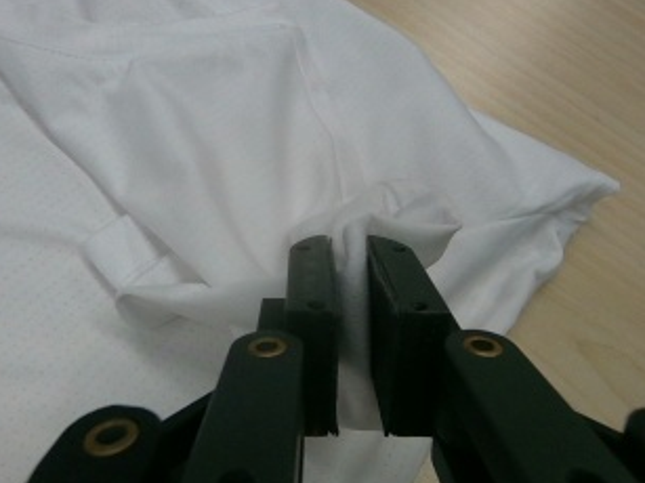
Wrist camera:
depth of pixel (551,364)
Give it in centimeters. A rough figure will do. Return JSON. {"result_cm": 16}
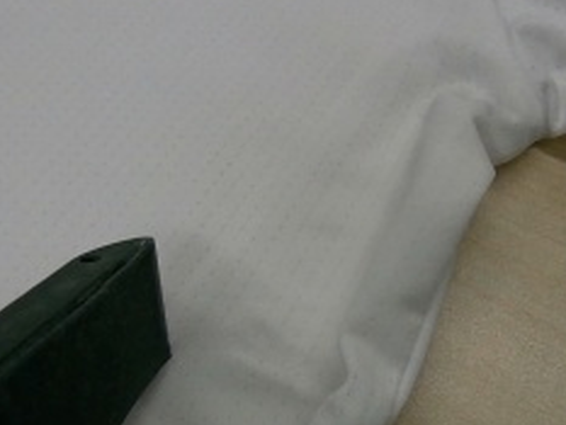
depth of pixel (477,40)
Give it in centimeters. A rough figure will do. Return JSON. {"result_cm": 12}
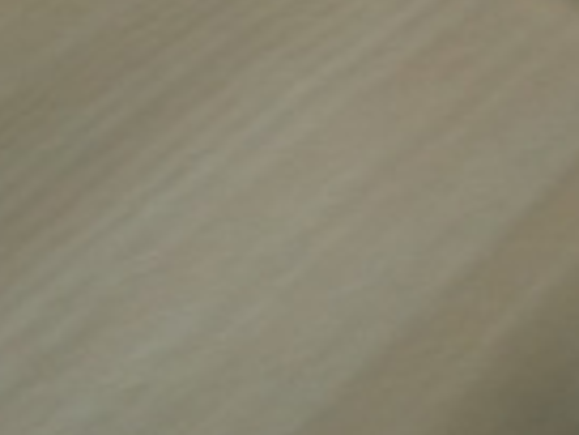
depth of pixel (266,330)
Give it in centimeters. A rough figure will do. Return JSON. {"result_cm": 11}
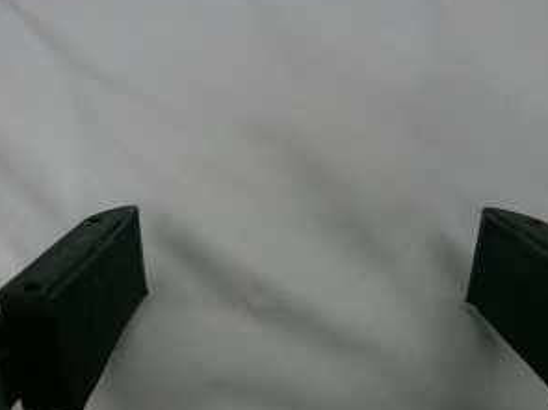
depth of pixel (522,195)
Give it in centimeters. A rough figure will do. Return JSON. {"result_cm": 16}
